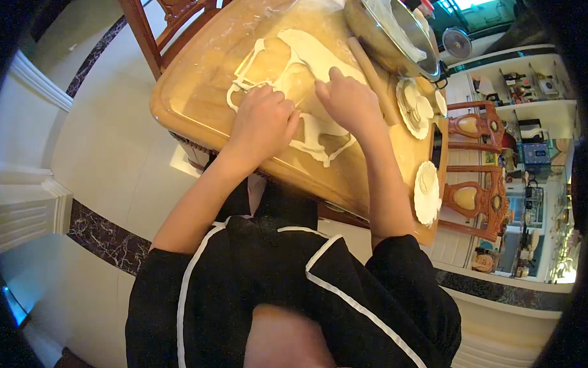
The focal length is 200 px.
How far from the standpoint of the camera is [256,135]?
0.24 metres

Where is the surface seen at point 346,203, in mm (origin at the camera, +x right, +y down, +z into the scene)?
(103, 38, 375)

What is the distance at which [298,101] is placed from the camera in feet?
1.06

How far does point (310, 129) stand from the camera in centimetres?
33.0

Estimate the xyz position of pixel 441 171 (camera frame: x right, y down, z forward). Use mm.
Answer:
(536, -46, 562)

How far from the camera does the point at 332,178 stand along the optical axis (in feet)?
1.16

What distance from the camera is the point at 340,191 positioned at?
365 mm

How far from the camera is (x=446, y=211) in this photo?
1260 mm

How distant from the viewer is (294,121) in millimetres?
277

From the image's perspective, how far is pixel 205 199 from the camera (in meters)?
0.25

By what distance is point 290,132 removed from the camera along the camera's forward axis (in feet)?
0.89
